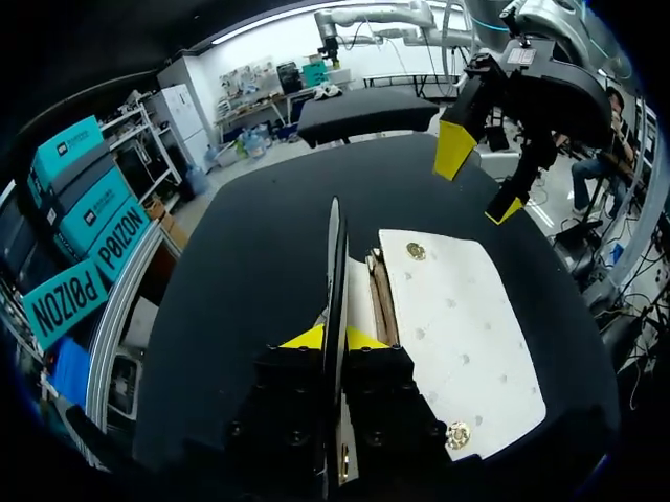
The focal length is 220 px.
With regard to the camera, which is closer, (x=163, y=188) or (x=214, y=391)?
(x=214, y=391)

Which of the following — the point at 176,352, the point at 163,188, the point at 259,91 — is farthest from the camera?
the point at 259,91

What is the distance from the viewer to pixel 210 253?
404 millimetres

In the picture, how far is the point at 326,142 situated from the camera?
3.244 feet

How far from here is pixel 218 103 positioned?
11.943 ft

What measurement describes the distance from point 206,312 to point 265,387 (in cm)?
29.3

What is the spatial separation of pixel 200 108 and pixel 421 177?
493.0 cm

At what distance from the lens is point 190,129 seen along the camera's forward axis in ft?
10.143

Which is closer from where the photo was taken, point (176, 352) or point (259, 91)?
point (176, 352)

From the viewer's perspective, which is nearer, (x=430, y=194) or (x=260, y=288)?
(x=260, y=288)

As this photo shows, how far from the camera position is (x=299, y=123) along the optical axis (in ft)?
3.342

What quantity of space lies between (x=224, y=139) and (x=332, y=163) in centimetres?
462.7

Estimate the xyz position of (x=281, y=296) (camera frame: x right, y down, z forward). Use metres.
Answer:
(-0.073, 0.065, 0.293)

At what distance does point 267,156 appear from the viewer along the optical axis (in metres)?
3.409

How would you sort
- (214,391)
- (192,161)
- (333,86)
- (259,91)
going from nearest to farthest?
(214,391) → (333,86) → (192,161) → (259,91)

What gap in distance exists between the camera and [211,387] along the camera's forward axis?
0.210m

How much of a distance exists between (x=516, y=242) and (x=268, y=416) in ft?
1.202

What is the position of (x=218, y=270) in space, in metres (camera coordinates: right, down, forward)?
(-0.211, 0.038, 0.363)

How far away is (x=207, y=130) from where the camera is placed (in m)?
3.623

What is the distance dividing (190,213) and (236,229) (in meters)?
2.993

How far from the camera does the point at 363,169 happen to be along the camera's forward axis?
489 mm

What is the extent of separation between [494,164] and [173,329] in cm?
211.6

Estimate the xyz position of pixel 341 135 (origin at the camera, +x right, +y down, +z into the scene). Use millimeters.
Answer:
(34, -534, 945)
